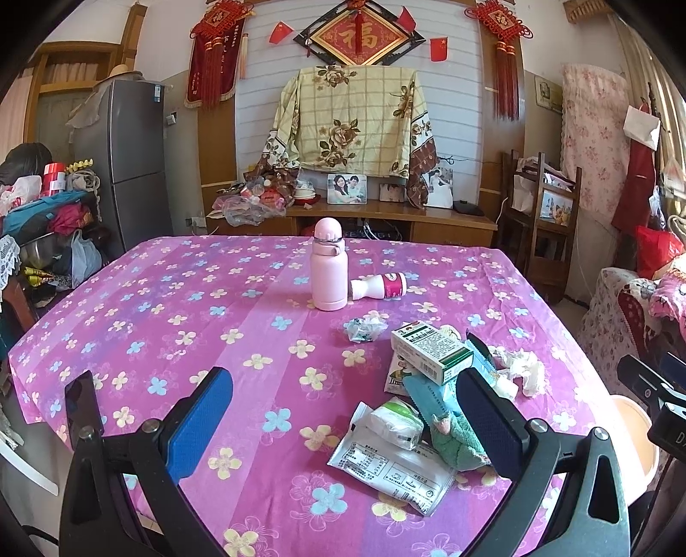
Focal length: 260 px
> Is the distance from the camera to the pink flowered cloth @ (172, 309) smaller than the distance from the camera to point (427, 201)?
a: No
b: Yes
b
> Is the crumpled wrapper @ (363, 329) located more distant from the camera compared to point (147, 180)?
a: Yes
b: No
b
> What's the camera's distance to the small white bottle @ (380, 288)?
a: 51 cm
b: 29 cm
a
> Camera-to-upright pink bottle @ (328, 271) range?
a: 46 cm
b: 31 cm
a
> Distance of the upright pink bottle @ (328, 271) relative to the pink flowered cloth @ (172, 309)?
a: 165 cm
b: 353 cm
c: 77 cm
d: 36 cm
d
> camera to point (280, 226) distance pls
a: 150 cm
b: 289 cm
a
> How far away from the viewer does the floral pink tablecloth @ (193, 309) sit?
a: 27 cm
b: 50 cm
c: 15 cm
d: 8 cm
b
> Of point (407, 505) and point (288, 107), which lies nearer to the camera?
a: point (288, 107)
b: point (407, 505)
b
